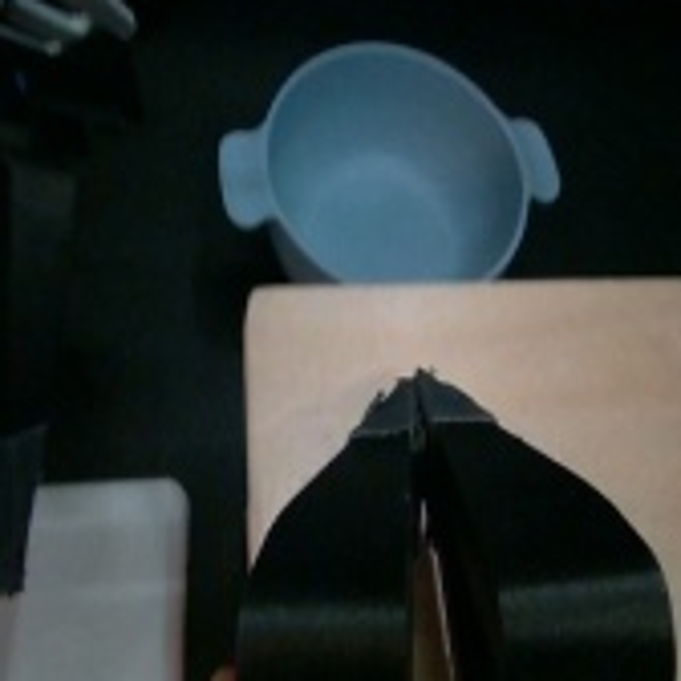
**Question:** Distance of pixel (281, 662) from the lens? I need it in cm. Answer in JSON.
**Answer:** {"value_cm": 7.2}

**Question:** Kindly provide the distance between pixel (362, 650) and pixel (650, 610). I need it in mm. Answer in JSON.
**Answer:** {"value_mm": 33}

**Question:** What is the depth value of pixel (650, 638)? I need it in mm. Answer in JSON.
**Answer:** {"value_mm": 69}

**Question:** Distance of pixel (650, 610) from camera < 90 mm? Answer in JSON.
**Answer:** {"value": true}

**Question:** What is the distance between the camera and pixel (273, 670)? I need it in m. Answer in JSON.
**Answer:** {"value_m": 0.072}

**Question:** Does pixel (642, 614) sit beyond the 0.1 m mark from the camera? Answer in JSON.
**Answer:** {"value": false}

